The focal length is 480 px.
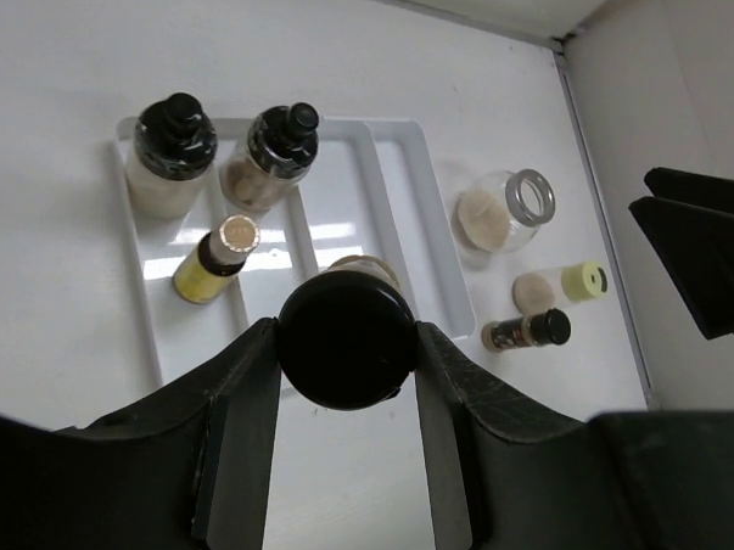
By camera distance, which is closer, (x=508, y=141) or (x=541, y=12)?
(x=508, y=141)

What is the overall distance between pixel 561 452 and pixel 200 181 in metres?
0.391

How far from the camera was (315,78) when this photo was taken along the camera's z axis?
0.565 meters

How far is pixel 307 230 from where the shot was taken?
1.599 ft

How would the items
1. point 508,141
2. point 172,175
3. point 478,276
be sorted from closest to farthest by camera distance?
point 172,175 → point 478,276 → point 508,141

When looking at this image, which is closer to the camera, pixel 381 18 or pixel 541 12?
pixel 381 18

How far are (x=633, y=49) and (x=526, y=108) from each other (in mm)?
243

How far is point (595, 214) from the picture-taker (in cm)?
78.8

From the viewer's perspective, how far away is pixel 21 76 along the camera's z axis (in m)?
0.410

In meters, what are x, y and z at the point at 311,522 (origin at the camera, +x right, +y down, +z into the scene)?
(-0.053, 0.232, 0.443)

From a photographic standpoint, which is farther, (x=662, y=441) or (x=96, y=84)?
(x=96, y=84)

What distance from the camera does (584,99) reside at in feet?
2.899

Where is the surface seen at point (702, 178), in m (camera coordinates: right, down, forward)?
(0.212, -0.061, 0.297)

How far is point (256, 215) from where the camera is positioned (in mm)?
484

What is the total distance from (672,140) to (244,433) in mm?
887

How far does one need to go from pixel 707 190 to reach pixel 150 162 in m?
0.378

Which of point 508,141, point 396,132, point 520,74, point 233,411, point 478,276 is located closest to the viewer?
point 233,411

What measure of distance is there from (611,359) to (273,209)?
1.830ft

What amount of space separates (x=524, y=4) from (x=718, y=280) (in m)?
0.688

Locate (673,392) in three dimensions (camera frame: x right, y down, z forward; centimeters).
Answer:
(51.1, 19.6, 78.2)

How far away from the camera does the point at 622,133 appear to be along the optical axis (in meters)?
0.832

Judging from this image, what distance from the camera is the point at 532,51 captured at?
808mm

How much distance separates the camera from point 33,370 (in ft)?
1.202
